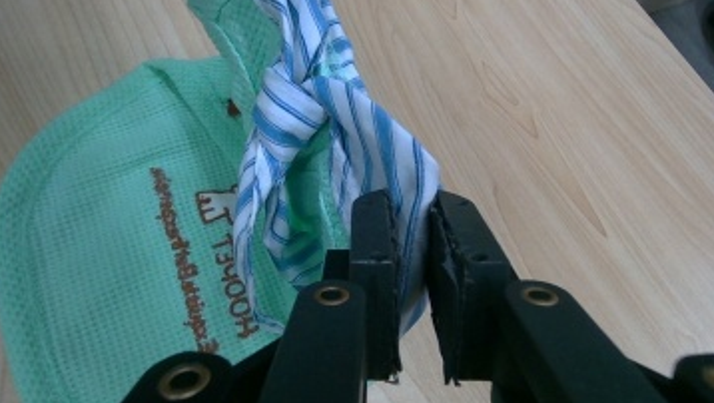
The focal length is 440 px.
**Need depth of the striped cloth located at column 294, row 110 from the camera. [metres] Reply in plain English.**
Looks like 0.09 m.

**From where the camera is, is pixel column 621, row 94 the more distant one compared to the pouch located at column 100, row 260? (Y/N)**
Y.

**is pixel column 697, row 262 closer than 0.4 m to the camera
(Y/N)**
Y.

**If you stretched a string from the pouch located at column 100, row 260 straight to the striped cloth located at column 294, row 110, how long would it be? [metres] Reply in plain English.**
My estimate is 0.13 m.

